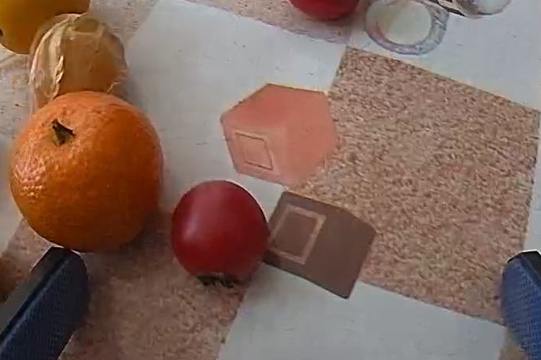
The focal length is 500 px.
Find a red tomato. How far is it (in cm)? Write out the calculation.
Location: (219, 228)
Opposite edges: (220, 180), (220, 280)
Span in pixels = 280 - 180 = 100 px
Physical span ≈ 2.2 cm
Distance from the camera = focal length * physical span / span in pixels = 500 * 2.2 / 100 = 11.0 cm
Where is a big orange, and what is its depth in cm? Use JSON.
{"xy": [85, 171], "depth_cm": 9.6}
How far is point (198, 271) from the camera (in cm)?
10.2
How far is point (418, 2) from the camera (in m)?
0.160
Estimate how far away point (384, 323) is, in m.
0.107
